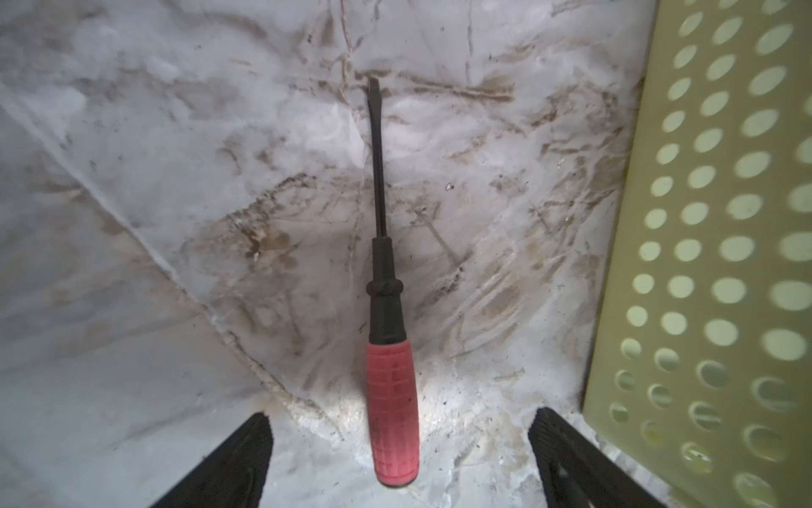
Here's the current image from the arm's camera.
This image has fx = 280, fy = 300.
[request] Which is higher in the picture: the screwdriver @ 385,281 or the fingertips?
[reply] The screwdriver @ 385,281.
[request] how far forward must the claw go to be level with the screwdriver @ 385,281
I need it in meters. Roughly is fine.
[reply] Approximately 0.04 m.
